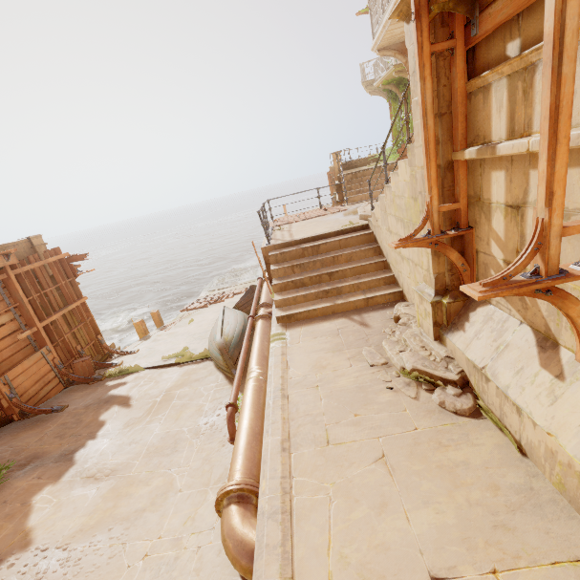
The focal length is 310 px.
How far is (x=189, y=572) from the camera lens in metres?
4.00

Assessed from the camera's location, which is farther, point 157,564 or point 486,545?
point 157,564

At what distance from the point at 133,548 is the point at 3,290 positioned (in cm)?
896

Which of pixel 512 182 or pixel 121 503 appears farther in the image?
pixel 121 503

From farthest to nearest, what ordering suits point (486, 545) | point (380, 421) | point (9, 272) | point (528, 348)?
point (9, 272)
point (380, 421)
point (528, 348)
point (486, 545)

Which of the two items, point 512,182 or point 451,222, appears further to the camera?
point 451,222

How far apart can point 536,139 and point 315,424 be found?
12.2 ft

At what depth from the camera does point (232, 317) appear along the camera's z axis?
35.4ft

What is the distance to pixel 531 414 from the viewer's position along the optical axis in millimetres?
2871

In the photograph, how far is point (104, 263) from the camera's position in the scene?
71532mm

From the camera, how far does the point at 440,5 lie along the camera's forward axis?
2958 mm

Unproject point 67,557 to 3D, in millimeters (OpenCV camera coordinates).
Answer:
(-3312, 3981, 4478)

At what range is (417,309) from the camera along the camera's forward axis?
16.4ft

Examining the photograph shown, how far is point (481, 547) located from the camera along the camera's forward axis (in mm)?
2451

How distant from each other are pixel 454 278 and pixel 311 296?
352 centimetres

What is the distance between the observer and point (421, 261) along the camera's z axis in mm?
5408

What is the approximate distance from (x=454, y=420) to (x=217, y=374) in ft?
22.6

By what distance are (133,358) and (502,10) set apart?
13611mm

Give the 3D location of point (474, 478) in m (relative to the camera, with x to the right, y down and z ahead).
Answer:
(1.77, 1.81, 2.95)

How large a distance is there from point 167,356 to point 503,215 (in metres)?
10.9

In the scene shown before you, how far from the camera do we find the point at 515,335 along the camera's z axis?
3346 mm

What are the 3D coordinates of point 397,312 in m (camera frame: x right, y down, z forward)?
(2.09, 0.45, 5.95)

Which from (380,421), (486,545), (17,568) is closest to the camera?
(486,545)
